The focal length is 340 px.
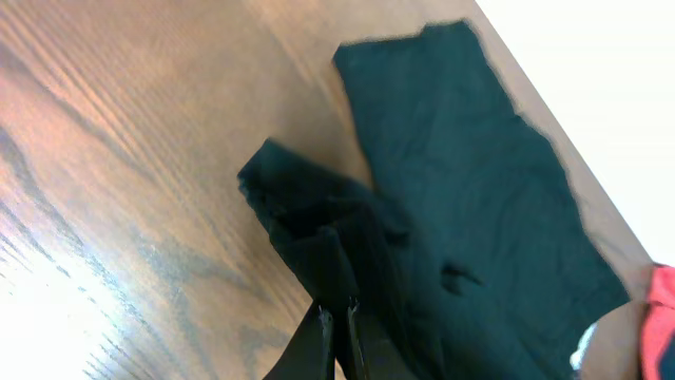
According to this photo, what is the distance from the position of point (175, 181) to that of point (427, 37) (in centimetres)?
36.4

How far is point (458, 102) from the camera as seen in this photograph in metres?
0.452

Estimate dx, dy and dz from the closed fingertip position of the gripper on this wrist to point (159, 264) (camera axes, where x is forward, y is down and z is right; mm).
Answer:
(180, 26, -145)

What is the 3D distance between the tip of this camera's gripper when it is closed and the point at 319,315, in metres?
0.019

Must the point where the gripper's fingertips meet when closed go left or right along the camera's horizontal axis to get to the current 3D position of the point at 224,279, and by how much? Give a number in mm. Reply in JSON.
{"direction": "left", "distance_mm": 100}

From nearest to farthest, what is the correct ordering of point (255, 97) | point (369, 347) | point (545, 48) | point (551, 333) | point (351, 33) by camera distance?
point (369, 347), point (255, 97), point (351, 33), point (551, 333), point (545, 48)

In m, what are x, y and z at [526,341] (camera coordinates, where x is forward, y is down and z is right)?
(0.431, 0.191, 0.236)

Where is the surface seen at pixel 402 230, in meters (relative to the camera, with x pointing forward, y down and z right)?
(0.378, 0.044, 0.067)

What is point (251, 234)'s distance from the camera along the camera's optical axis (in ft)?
1.025

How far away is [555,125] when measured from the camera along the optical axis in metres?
0.572

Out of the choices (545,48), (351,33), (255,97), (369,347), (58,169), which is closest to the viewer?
(369,347)

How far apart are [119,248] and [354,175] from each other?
226 millimetres

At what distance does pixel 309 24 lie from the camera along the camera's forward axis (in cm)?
38.2

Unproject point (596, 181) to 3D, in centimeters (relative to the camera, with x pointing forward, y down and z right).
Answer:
(60.0, -1.8, 45.2)

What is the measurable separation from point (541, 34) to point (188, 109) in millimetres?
511

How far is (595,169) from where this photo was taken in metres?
0.596

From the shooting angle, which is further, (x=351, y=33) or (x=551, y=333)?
(x=551, y=333)

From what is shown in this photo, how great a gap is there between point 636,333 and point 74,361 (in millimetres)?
770

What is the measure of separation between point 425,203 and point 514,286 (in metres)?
0.170

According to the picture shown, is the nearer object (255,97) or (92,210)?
(92,210)

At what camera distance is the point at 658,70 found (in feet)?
1.491

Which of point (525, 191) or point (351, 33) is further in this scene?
point (525, 191)

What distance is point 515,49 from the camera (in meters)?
0.549

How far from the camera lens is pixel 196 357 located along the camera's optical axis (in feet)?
0.900

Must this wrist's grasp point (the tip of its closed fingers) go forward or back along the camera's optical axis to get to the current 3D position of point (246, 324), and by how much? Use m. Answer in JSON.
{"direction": "forward", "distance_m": 0.201}

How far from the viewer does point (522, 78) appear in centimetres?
55.3

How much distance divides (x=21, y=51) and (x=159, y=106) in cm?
9.9
